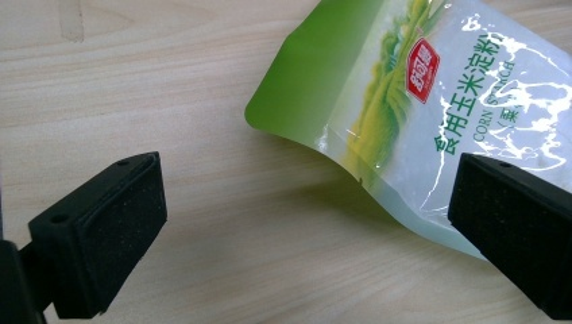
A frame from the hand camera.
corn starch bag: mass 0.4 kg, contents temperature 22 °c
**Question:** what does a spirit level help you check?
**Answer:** it helps you check whether a surface is perfectly level or upright.

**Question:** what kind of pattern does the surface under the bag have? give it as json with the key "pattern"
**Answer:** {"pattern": "wood grain"}

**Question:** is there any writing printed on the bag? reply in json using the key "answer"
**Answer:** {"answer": "yes"}

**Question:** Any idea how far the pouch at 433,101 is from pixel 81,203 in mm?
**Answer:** I'd say 159 millimeters.

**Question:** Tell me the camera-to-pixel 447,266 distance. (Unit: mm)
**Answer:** Approximately 158 millimeters.

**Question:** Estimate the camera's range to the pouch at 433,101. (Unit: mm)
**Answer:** I'd say 155 millimeters.

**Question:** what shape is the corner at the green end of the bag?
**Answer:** rounded

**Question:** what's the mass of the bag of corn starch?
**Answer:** 0.4 kg

